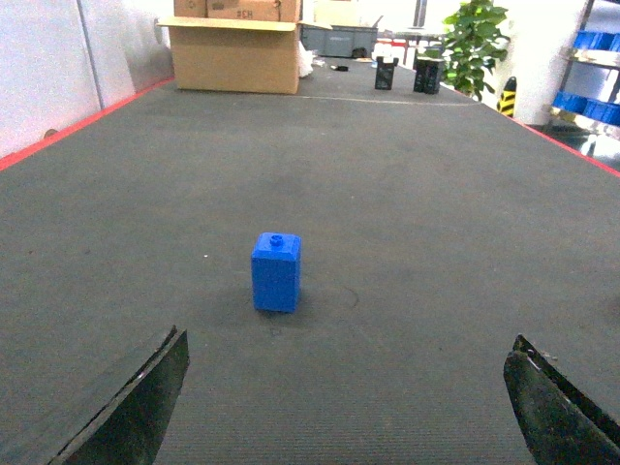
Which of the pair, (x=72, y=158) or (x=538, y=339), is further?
(x=72, y=158)

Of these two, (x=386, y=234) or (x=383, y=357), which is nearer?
(x=383, y=357)

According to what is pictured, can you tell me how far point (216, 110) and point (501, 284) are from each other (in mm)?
1016

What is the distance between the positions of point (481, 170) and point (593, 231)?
0.279 m

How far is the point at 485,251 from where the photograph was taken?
0.540 metres

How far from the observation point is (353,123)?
1.134 metres

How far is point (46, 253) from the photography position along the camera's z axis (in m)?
0.491

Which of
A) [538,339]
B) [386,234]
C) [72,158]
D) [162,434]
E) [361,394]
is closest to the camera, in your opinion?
[162,434]

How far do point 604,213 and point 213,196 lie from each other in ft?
2.209

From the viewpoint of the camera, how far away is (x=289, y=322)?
1.313 ft

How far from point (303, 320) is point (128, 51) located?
1.318 meters

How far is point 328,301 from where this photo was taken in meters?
0.430

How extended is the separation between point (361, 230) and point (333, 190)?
0.489 feet

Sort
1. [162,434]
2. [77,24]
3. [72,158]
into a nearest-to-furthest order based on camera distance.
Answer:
1. [162,434]
2. [72,158]
3. [77,24]

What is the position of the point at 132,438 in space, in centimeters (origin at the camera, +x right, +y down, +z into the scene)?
(-3.7, 3.8, 7.7)

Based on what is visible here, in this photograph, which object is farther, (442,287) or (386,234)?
(386,234)

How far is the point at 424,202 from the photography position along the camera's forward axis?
679 mm

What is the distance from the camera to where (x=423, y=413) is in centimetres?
31.8

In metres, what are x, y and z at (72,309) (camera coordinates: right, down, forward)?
(-0.254, 0.068, 0.404)

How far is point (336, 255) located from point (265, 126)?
0.669 meters

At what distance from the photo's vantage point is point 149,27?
1.500 m

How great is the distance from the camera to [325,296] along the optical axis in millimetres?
437

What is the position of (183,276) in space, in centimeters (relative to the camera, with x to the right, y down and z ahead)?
(-15.7, 3.8, 45.9)
